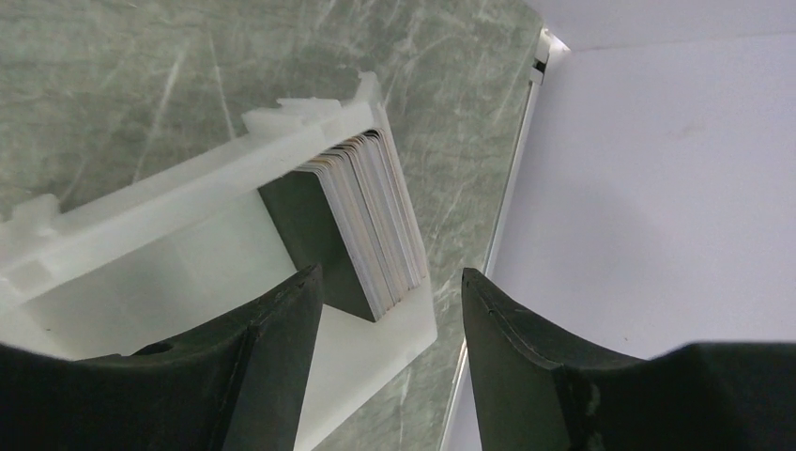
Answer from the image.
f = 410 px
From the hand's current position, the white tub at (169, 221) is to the left.
